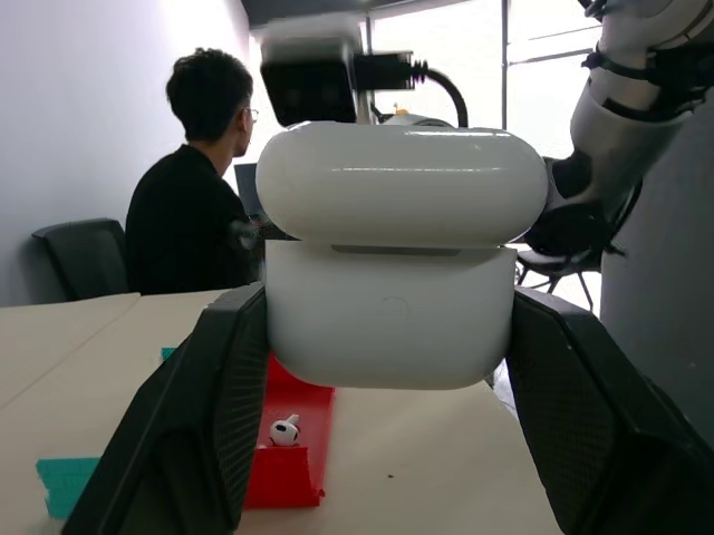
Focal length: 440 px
The estimated depth of the spot at <364, 114> from the camera is 218 mm.
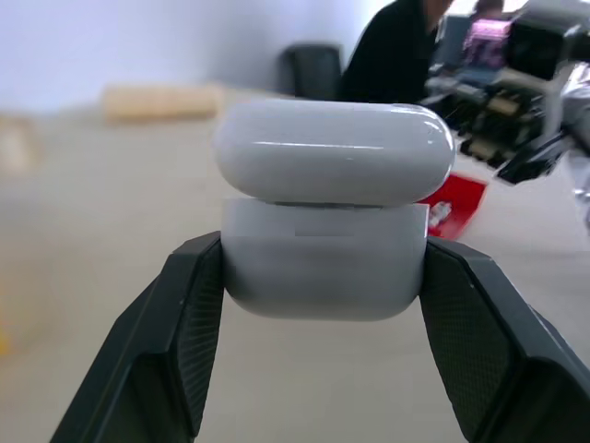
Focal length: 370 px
The estimated depth of the spot at <495, 266> from the camera is 74 mm.
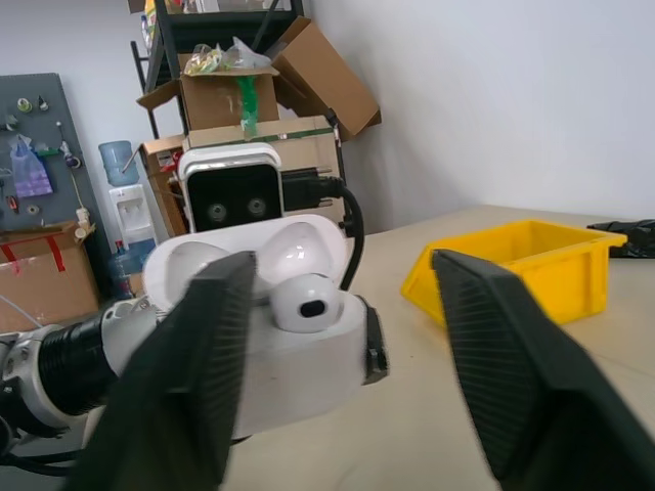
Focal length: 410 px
The estimated depth of the spot at <197, 214> from the camera is 184 mm.
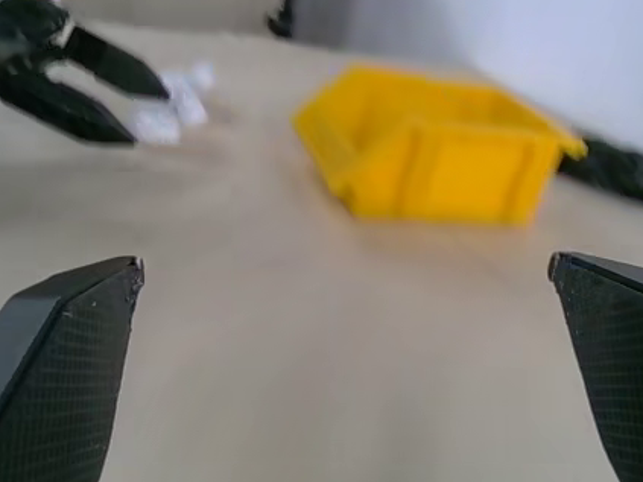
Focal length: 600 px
The estimated depth of the spot at <475, 259> from the camera is 399 mm.
